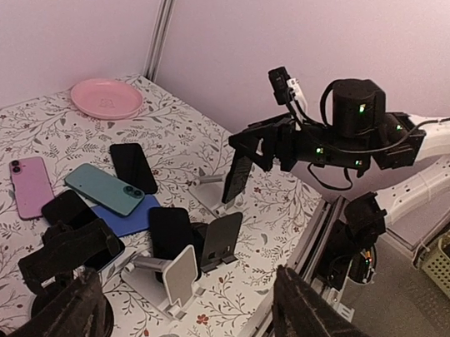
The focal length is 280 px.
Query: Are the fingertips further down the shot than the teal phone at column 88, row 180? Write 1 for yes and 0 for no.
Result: 1.
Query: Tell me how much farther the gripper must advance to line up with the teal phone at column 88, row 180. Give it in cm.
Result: 35.9 cm.
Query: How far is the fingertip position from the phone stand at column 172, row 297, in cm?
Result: 27.8 cm.
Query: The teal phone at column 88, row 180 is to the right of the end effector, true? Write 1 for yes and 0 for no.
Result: 0
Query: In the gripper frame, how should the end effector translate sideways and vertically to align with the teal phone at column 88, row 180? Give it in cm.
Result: Left by 18.4 cm; down by 19.8 cm.
